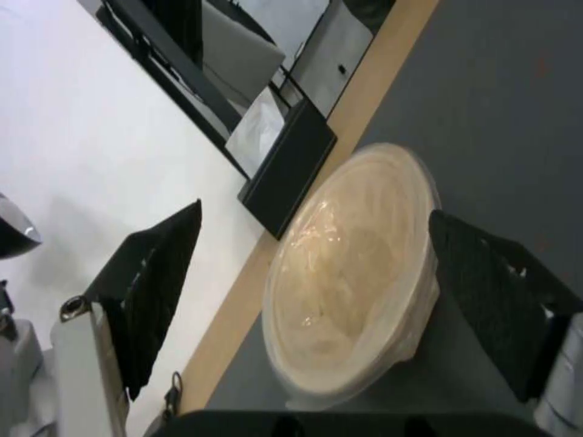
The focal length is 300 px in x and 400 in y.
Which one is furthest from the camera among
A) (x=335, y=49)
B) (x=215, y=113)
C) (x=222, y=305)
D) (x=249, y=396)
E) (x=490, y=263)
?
(x=335, y=49)

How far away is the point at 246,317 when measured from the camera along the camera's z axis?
0.51 m

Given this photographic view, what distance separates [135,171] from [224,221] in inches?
8.19

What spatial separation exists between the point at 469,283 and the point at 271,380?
0.28 m

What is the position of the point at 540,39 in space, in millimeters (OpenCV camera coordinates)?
(217, -118, 255)

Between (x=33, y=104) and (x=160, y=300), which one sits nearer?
(x=160, y=300)

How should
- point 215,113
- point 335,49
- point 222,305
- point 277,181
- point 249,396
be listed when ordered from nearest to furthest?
1. point 249,396
2. point 277,181
3. point 222,305
4. point 215,113
5. point 335,49

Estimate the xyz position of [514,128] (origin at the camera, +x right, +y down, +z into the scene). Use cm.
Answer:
(17.5, -5.4, 23.0)

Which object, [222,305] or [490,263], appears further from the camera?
[222,305]

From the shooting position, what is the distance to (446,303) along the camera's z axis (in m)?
0.20

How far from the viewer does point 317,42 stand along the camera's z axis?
2.85 meters

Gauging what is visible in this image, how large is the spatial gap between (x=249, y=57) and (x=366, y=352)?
5.847 ft

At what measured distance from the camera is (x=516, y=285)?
7.9 cm

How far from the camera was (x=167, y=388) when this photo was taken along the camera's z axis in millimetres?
678

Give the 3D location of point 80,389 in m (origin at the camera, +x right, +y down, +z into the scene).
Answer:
(-0.042, 0.026, 0.059)

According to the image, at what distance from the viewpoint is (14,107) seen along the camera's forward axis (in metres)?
0.57

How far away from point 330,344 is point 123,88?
2.077 feet

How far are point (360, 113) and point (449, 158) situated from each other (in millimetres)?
293

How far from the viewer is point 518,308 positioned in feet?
0.26

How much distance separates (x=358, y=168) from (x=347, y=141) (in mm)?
273

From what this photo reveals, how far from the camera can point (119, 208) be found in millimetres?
637

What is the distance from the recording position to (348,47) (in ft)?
9.69

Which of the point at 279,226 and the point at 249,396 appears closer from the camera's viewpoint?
the point at 249,396
